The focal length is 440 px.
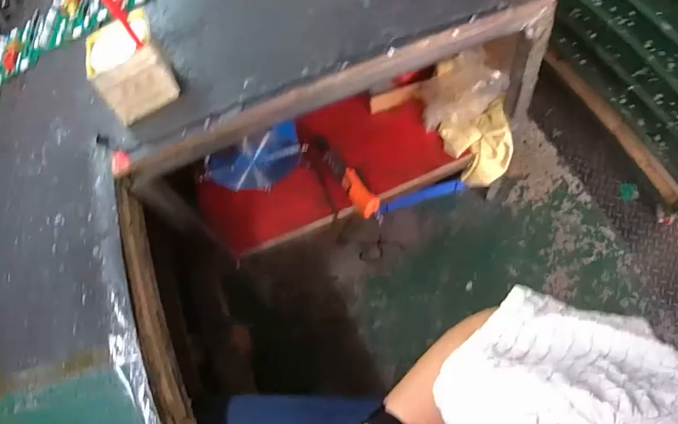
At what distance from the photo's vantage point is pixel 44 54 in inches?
30.64

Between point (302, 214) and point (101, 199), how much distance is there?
473 mm

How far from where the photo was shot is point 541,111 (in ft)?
4.63

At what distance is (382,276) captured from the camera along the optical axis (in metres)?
1.24

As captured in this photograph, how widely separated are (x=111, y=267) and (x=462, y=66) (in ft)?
2.54

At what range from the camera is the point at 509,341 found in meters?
0.27

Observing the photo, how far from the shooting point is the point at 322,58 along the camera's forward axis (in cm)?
60.2

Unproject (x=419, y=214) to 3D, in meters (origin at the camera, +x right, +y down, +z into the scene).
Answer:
(0.234, 0.010, 1.271)

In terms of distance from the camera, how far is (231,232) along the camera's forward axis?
998 mm

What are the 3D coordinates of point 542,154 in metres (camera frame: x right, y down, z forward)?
(0.670, -0.171, 1.324)

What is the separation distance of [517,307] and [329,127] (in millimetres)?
848

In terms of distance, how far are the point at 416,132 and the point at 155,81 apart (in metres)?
0.64

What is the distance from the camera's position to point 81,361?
48.0 centimetres

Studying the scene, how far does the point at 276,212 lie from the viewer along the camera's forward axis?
97.7 centimetres

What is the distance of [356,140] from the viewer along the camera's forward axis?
3.493ft

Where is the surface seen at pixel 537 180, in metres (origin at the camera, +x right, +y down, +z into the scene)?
(0.628, -0.083, 1.288)

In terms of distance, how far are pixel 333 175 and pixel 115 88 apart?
531 millimetres

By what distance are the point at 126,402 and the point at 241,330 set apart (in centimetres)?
67.6
